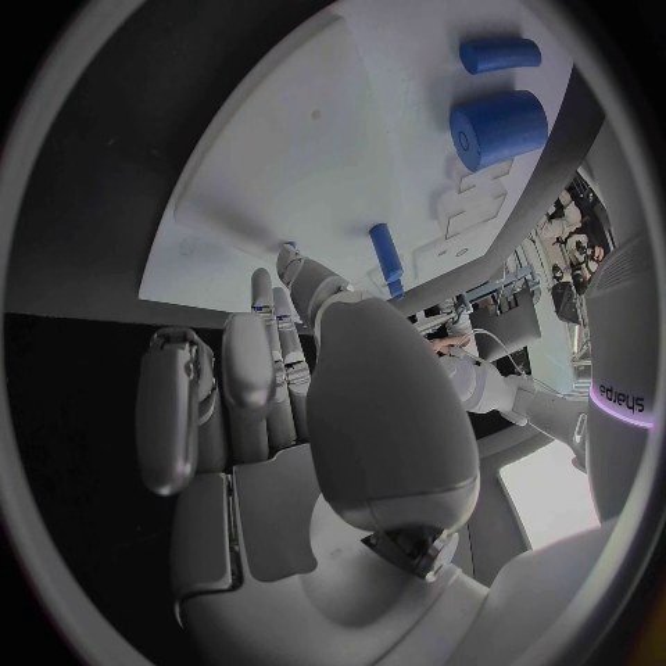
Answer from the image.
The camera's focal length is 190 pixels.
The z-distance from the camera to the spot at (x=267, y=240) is 4.9 inches.
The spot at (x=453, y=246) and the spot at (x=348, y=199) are 7.4 inches apart.
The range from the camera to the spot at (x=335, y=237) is 5.8 inches.
